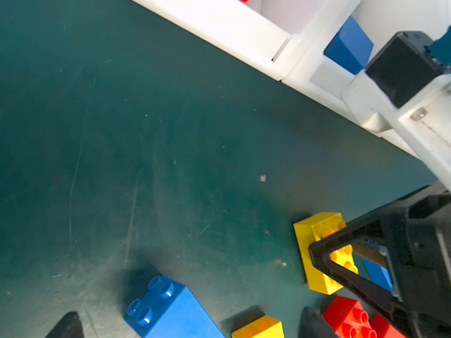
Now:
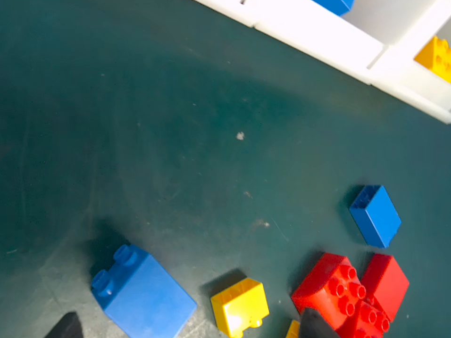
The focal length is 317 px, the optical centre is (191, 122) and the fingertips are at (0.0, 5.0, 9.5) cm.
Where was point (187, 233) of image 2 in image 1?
[212, 268]
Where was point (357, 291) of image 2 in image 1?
[369, 335]
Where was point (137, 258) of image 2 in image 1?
[175, 289]
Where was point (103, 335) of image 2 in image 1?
out of view
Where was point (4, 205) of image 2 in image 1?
[53, 231]
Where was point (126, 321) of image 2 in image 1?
out of view
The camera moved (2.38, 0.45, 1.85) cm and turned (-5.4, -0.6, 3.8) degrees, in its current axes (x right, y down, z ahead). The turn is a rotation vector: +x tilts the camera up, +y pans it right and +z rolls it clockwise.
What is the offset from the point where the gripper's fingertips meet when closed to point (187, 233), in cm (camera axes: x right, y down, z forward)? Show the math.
Same point in image 1: (212, 268)
Lens distortion: small
Without the rotation = (212, 268) rotated by (5.4, 0.6, -3.8) degrees = (223, 232)
Parallax in x = 223 - 187 = 36 px
Pixels from centre = 223 - 191 = 32 px
Depth = (focal length * move right - pixels from centre * move ahead) / parallax = (317 * 2.38 - 32 * 1.85) / 36 = (754.46 - 59.2) / 36 = 695.26 / 36 = 19.3 cm
Right of the camera: about -0.3 cm
Down from the camera: about 6.3 cm
Offset = (right, down, depth) - fingertips = (-0.3, 6.3, 19.3) - (0.0, 5.0, 9.5) = (-0.3, 1.3, 9.8) cm
Between the fingers? no
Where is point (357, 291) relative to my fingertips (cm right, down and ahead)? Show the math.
Same point in image 1: (369, 335)
Lens distortion: small
Without the rotation = (369, 335) rotated by (5.4, 0.6, -3.8) degrees = (376, 284)
Parallax in x = 376 - 357 = 19 px
Pixels from centre = 376 - 191 = 185 px
Depth = (focal length * move right - pixels from centre * move ahead) / parallax = (317 * 2.38 - 185 * 1.85) / 19 = (754.46 - 342.25) / 19 = 412.21 / 19 = 21.7 cm
Right of the camera: about 11.4 cm
Down from the camera: about 10.8 cm
Offset = (right, down, depth) - fingertips = (11.4, 10.8, 21.7) - (0.0, 5.0, 9.5) = (11.4, 5.8, 12.2) cm
Between the fingers? no
